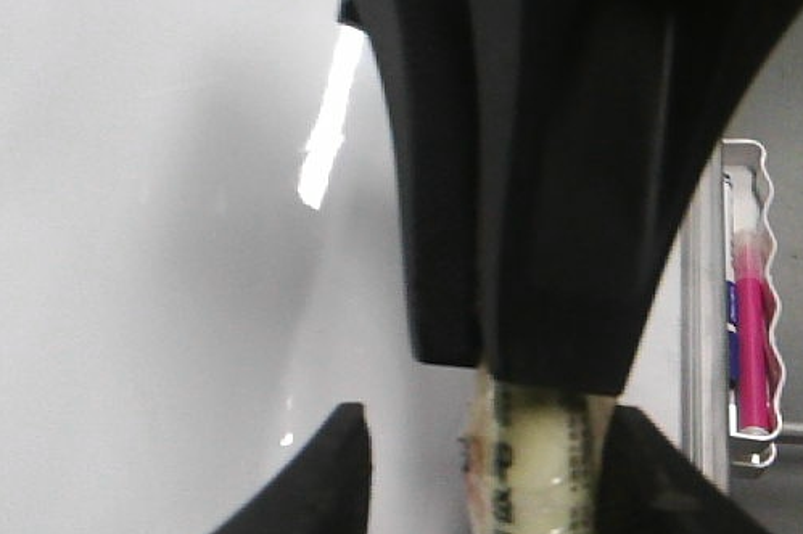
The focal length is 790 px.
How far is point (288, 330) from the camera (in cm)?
28.4
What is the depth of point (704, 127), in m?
0.120
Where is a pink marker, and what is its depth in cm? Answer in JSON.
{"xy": [749, 245], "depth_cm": 44.9}
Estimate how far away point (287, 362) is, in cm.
28.2
